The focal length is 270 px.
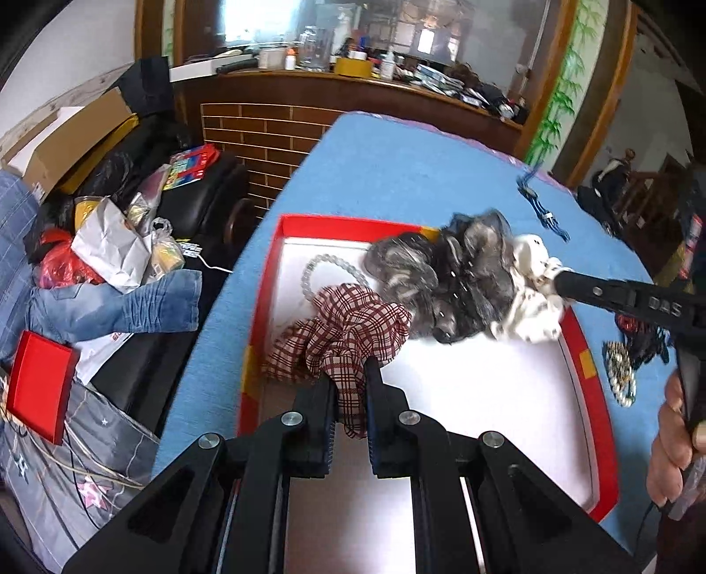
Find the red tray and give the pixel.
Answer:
(265, 283)

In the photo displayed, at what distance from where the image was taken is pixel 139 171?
0.551 meters

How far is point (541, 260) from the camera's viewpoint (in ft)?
0.540

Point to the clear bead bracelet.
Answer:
(318, 270)

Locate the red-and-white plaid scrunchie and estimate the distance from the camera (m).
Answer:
[353, 327], 0.122 m

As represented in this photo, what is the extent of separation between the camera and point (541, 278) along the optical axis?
165 millimetres

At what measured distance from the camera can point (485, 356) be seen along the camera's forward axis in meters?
0.179

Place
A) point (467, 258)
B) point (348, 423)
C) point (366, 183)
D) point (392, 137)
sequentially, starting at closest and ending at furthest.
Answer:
point (348, 423), point (467, 258), point (366, 183), point (392, 137)

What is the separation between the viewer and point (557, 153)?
0.711 m

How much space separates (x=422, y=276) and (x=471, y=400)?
0.089m

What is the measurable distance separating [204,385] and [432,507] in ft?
0.494

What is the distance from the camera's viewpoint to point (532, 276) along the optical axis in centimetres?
16.7

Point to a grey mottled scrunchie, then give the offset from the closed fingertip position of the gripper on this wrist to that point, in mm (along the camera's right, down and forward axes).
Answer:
[441, 283], offset (59, -43, 38)

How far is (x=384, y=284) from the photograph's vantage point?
0.647 feet

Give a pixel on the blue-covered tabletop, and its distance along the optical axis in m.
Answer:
(397, 168), 0.362 m

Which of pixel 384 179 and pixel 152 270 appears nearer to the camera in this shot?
pixel 384 179

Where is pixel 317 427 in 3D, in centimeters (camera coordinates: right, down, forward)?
(-1.0, 4.1, 7.8)

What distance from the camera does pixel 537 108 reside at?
20.71 inches

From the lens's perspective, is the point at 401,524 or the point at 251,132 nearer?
the point at 401,524

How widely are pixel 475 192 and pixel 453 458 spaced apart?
0.398 meters

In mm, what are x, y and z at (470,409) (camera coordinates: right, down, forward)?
(77, 73, 153)

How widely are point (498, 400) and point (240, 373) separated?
173 mm
